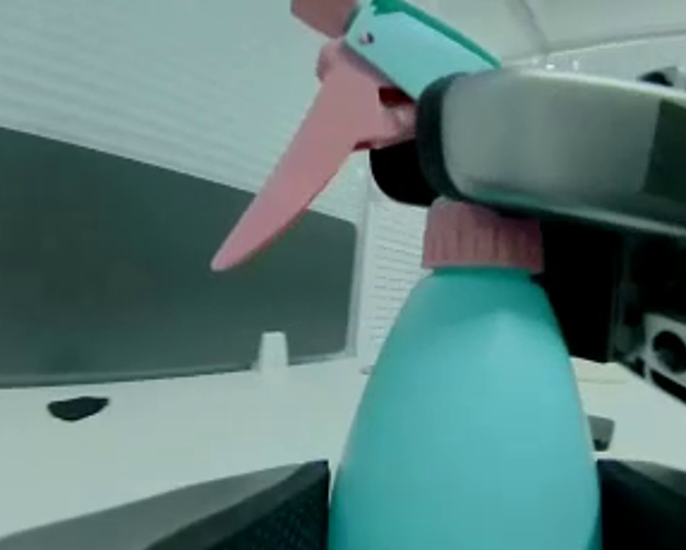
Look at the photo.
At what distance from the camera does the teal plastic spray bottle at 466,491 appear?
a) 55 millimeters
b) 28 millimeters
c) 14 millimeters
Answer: a
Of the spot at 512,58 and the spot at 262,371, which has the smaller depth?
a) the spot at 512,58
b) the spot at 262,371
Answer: b
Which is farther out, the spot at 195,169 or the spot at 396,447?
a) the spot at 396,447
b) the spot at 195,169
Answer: b
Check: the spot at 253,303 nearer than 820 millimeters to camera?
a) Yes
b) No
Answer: a
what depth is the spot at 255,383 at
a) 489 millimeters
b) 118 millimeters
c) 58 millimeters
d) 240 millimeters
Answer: a
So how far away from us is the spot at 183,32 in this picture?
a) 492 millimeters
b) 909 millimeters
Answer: a
